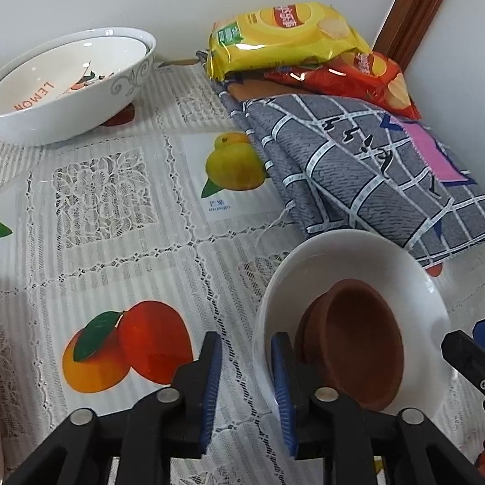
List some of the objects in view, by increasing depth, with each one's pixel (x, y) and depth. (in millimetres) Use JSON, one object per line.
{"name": "brown cup", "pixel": [350, 334], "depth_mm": 144}
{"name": "white bowl", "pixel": [420, 313], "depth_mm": 152}
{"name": "yellow chip bag", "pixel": [308, 32], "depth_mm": 227}
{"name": "red chip bag", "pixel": [373, 77], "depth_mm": 270}

